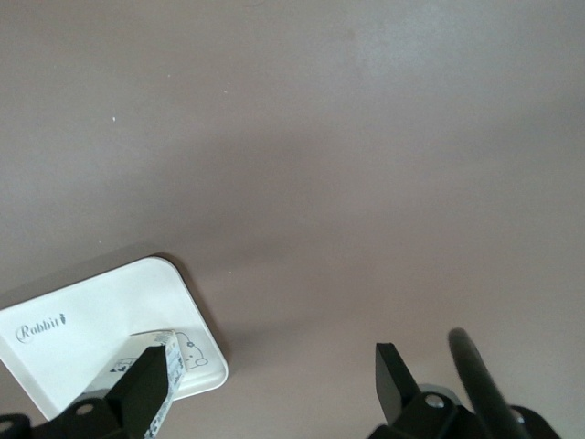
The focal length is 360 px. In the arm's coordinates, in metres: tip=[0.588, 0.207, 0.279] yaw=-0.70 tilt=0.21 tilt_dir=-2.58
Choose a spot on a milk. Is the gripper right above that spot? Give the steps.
Milk: pixel (175, 352)
Spot straight below the gripper: (297, 198)
Offset right in the picture ≈ -0.170 m
Offset up in the picture ≈ -0.214 m
Picture right, in the arm's axes = (cos(yaw), sin(yaw)) = (cos(-0.70), sin(-0.70)) = (0.765, -0.644)
Picture up, in the arm's axes = (-sin(yaw), cos(yaw)) = (0.644, 0.765)
Move = offset right · picture right + offset up · picture up = -0.170 · (0.765, -0.644) + (-0.214) · (0.644, 0.765) = (-0.268, -0.054) m
Goal = tip + move = (0.588, 0.207) + (-0.268, -0.054) = (0.320, 0.153) m
Distance to move = √((-0.268)² + (-0.054)²) = 0.273 m
Lined up (within 0.02 m)? 0.273 ≥ 0.02, so no
